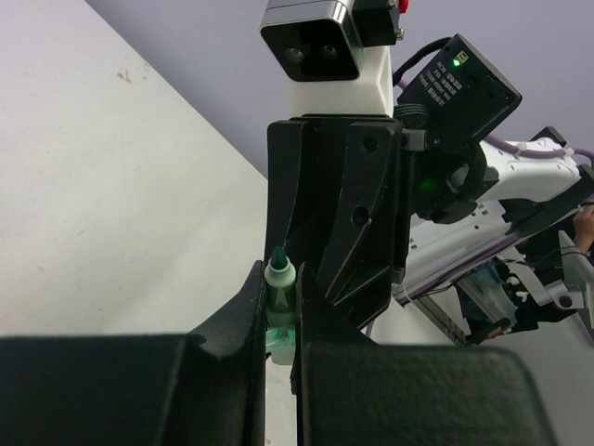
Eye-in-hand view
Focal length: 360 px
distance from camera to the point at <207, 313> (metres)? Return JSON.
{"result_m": 0.466}
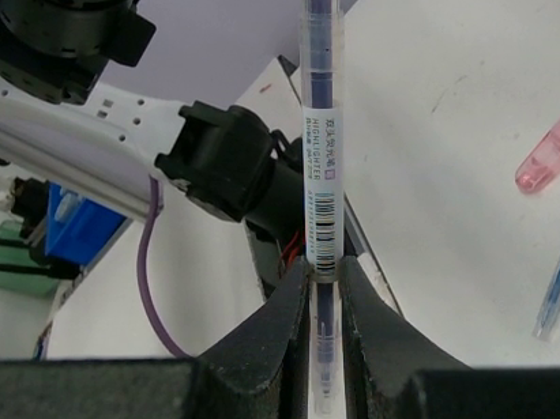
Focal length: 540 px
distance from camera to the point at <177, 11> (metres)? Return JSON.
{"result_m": 0.675}
